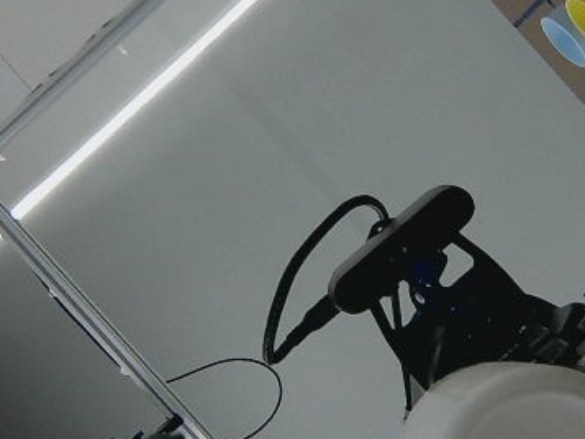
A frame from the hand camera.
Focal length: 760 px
the surface at (500, 279) depth from viewpoint (meters) = 0.37
3D distance between the surface at (500, 279) and the surface at (244, 207) (meters) = 2.26
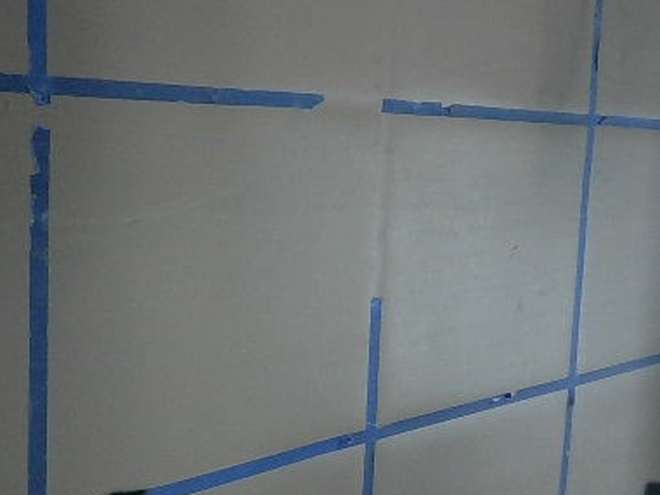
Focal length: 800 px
the surface at (621, 2) depth from viewpoint (meters) = 0.72
3D distance between the surface at (257, 372) and the surface at (482, 218) (meters) = 0.23
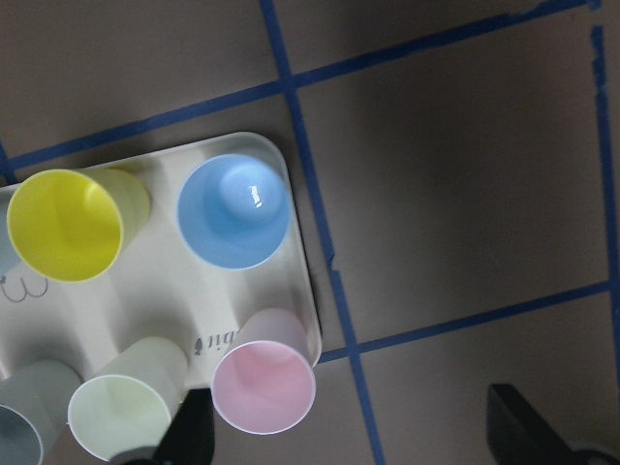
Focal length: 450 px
the surface at (505, 269) depth from viewpoint (meters) = 0.40
3D distance between the surface at (532, 403) and the surface at (291, 36) (meters) = 0.40
